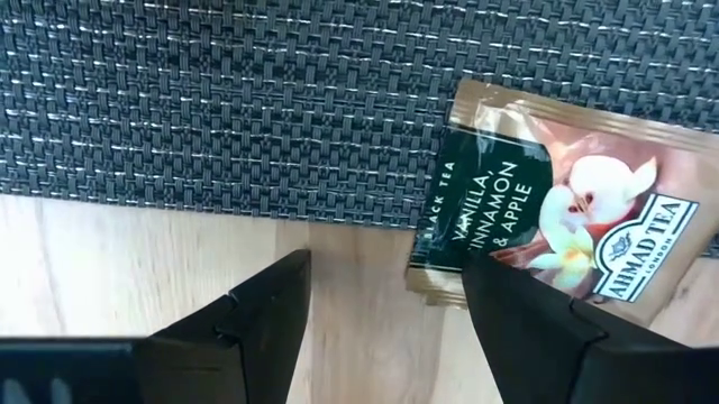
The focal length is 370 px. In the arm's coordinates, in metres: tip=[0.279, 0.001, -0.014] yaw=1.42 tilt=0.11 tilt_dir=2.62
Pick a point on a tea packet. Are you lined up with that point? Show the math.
Tea packet: pixel (561, 230)
Where the gripper would land: (396, 268)
Offset right in the image ≈ 0.044 m
Offset up in the image ≈ 0.015 m
Image right, in the arm's axes = (cos(yaw), sin(yaw)) = (cos(1.42), sin(1.42)) = (0.150, 0.989)
Image up, in the arm's axes = (-sin(yaw), cos(yaw)) = (-0.989, 0.150)
Move = offset right * image right + offset up * image up = 0.044 * (0.150, 0.989) + 0.015 * (-0.989, 0.150) = (-0.008, 0.046) m
New position = tip + move = (0.279, 0.001) + (-0.008, 0.046) = (0.271, 0.047) m
Distance to move = sqrt((-0.008)^2 + 0.046^2) = 0.047 m
Lined up (within 0.02 m)? 0.047 >= 0.02, so no
